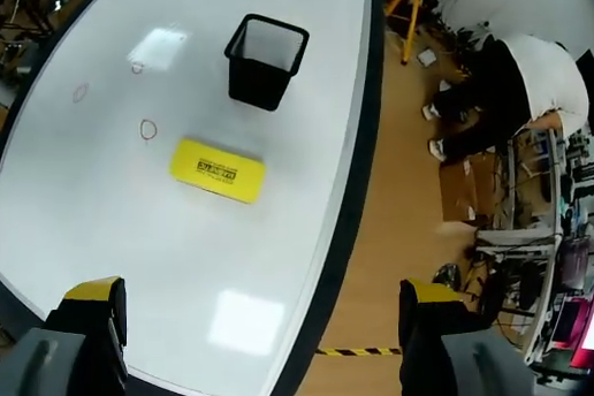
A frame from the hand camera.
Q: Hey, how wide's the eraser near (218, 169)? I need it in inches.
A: 2.0 inches, roughly.
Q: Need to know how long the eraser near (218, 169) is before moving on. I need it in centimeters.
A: Maybe 11.0 centimeters.
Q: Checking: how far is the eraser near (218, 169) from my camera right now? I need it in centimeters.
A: 27.5 centimeters.
